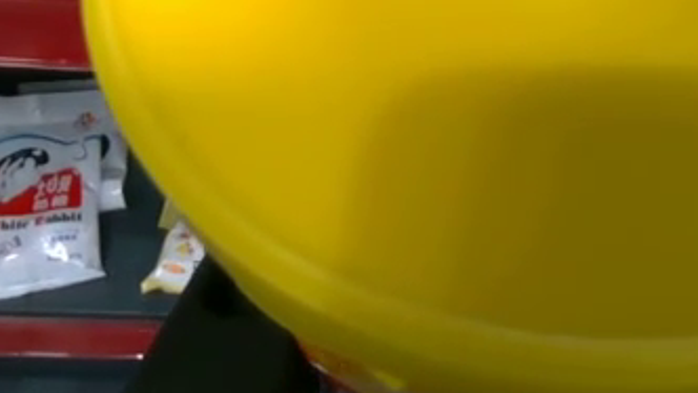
Q: distance from the spot at (11, 83) to the spot at (34, 301)?
[A] 27 cm
[B] 7 cm
[C] 4 cm
[D] 14 cm
A: A
Q: Compute the depth of the spot at (28, 232) in camera coordinates.
[A] 27 cm
[B] 72 cm
[C] 44 cm
[D] 118 cm
A: B
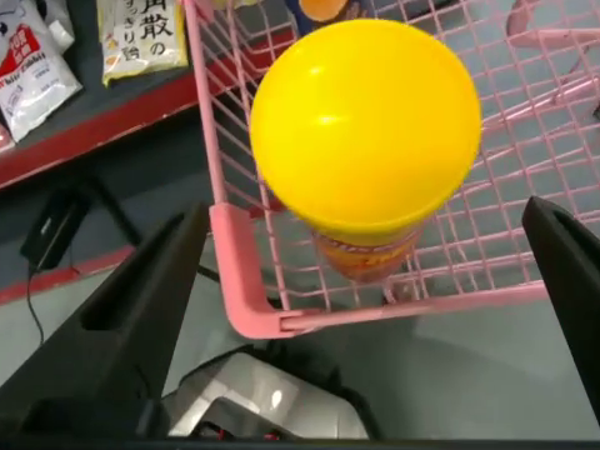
Q: distance from the spot at (119, 223) to the spot at (439, 425)?
[A] 40 cm
[B] 88 cm
[C] 192 cm
A: B
Q: Compute the depth of the spot at (498, 429) in camera coordinates.
[A] 9 cm
[B] 79 cm
[C] 19 cm
[D] 39 cm
A: B
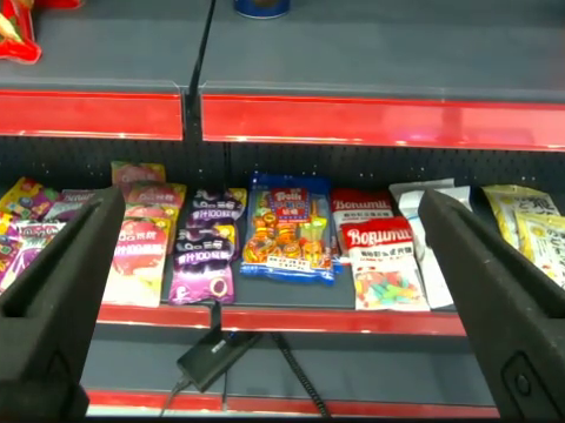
Q: distance from the spot at (536, 212) to the sweets seen at (281, 229)?
[A] 13 cm
[B] 7 cm
[C] 51 cm
[D] 26 cm
A: C
Q: Compute the depth of the sweets seen at (281, 229) in camera coordinates.
[A] 109 cm
[B] 71 cm
[C] 46 cm
[D] 168 cm
A: B
